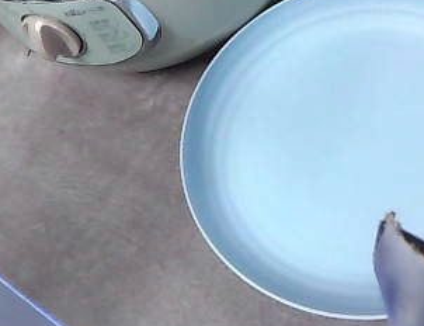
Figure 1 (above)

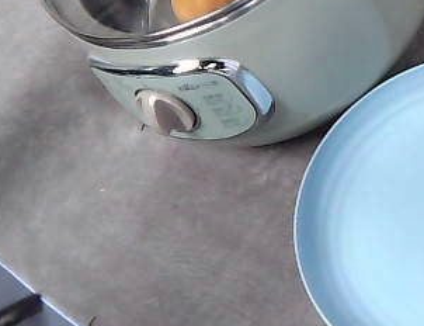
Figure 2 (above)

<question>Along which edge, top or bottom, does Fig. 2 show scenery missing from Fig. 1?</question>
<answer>top</answer>
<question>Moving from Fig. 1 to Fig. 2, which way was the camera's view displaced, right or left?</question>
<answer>left</answer>
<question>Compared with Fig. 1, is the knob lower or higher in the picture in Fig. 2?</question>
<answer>lower</answer>
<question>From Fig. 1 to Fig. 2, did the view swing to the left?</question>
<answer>yes</answer>
